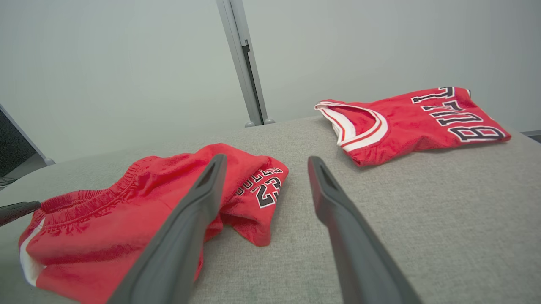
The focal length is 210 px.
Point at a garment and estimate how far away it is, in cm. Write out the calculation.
Location: (419, 120)
Edges: (336, 133), (489, 117)
Size in pixels = √((489 − 336)² + (133 − 117)²) = 154 px
True size ≈ 20.7 cm
Distance = focal length × true size / size in pixels = 210 × 20.7 / 154 = 28.2 cm
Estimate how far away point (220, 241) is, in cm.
20.6
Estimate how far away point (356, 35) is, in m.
0.57
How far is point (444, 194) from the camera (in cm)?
20.3
